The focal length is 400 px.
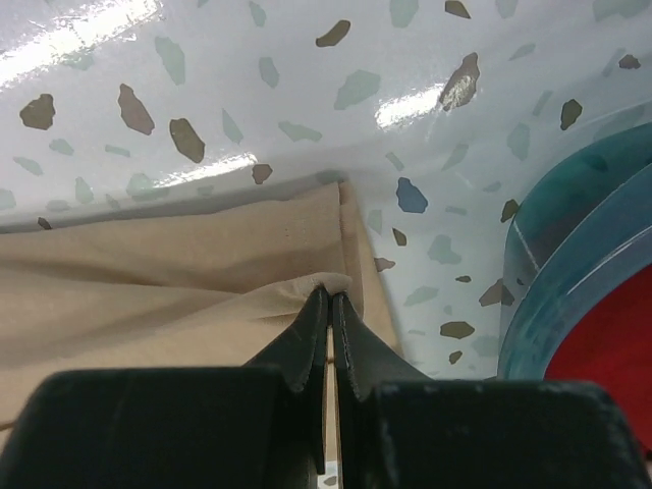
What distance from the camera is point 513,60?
0.15 meters

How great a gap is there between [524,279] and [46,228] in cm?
24.3

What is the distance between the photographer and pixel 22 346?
22.7cm

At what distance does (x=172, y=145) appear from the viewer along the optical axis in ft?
0.57

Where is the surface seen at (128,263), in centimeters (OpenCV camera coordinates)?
(-10.3, 0.6, 20.1)

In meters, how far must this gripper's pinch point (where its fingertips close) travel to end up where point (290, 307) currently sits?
0.05

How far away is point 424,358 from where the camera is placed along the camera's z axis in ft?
0.85

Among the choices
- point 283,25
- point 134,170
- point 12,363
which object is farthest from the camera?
point 12,363

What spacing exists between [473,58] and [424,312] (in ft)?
0.45

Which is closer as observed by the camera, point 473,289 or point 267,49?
point 267,49

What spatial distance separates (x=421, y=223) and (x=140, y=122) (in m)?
0.14

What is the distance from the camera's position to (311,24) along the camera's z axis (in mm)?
147

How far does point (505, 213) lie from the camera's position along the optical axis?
195mm

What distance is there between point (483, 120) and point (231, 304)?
0.14 meters

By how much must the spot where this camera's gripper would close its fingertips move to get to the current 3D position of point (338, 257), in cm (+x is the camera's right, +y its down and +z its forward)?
(0.4, -1.5, 4.1)

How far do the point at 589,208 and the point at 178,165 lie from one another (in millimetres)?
183

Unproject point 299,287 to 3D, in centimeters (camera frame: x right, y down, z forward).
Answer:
(-1.6, 1.7, 18.5)

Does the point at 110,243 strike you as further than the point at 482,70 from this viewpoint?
Yes

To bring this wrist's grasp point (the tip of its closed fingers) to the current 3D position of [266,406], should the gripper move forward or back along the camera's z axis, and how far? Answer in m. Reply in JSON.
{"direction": "back", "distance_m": 0.115}

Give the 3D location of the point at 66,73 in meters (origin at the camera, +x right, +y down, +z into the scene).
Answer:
(-0.106, -0.070, 0.156)

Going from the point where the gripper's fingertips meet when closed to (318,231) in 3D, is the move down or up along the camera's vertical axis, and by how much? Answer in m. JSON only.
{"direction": "up", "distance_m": 0.027}

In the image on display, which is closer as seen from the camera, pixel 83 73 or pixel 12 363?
pixel 83 73

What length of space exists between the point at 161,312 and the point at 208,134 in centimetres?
9.8

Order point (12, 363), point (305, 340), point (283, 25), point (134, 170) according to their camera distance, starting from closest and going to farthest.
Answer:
1. point (305, 340)
2. point (283, 25)
3. point (134, 170)
4. point (12, 363)

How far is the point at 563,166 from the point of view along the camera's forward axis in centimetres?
17.8

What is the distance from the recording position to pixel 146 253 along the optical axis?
0.20 m

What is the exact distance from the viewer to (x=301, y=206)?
0.603 feet
